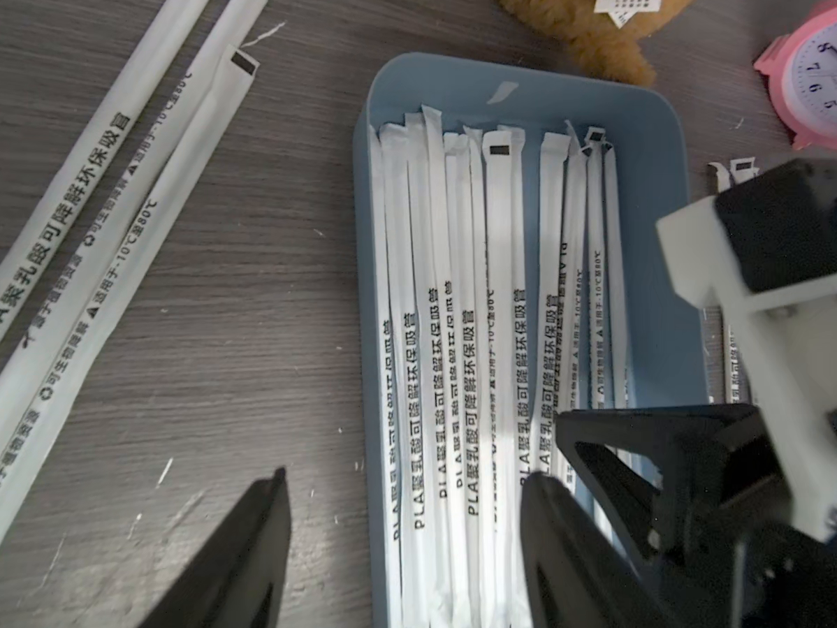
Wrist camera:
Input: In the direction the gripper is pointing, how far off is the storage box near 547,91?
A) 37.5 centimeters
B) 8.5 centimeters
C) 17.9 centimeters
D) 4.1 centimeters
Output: C) 17.9 centimeters
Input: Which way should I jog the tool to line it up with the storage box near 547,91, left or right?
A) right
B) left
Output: A) right
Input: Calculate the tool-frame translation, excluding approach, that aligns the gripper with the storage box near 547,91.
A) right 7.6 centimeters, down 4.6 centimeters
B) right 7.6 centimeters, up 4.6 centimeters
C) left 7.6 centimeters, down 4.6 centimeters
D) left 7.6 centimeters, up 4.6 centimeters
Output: B) right 7.6 centimeters, up 4.6 centimeters
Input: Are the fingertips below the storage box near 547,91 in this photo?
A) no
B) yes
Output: B) yes
